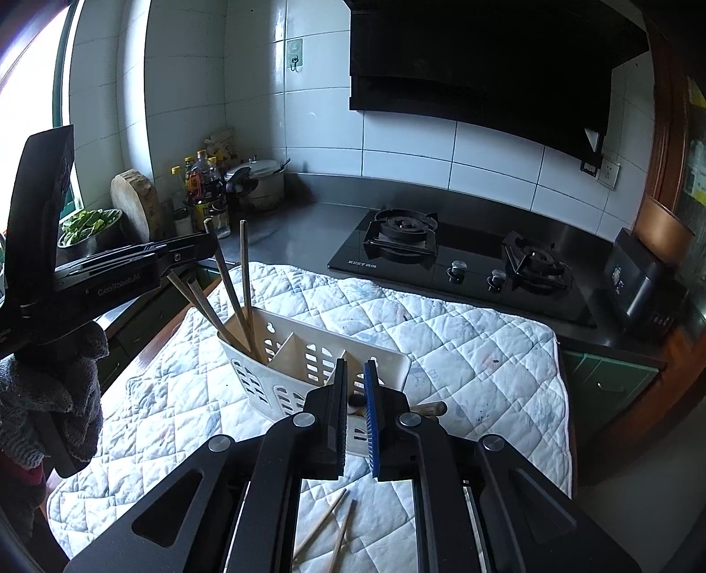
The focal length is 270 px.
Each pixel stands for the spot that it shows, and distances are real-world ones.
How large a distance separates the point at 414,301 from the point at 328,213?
56.6 cm

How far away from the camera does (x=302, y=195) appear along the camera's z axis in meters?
1.03

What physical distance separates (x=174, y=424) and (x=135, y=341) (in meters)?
0.43

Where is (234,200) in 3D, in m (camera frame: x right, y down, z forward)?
(-0.438, -0.374, 0.900)

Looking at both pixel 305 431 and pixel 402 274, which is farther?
pixel 402 274

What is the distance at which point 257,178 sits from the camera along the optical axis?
84.1 centimetres

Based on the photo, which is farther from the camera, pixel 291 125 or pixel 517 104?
pixel 291 125

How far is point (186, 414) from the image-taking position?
0.32 metres

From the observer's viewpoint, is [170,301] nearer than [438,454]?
No

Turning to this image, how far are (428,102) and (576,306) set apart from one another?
0.74 meters

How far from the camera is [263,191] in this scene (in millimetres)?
891

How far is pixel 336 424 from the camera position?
76 millimetres

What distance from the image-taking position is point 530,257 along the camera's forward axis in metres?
0.64

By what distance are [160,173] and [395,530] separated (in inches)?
45.34

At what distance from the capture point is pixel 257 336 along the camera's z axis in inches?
12.15

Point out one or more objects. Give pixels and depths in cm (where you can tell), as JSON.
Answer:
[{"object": "quilted white mat", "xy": [464, 344], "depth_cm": 43.6}, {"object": "wooden utensil handle", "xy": [429, 408]}, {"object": "white slotted utensil caddy", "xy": [309, 353], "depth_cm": 29.6}]

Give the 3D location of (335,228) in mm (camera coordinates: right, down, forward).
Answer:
(-53, -227, 837)

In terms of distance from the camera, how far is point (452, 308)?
20.00 inches
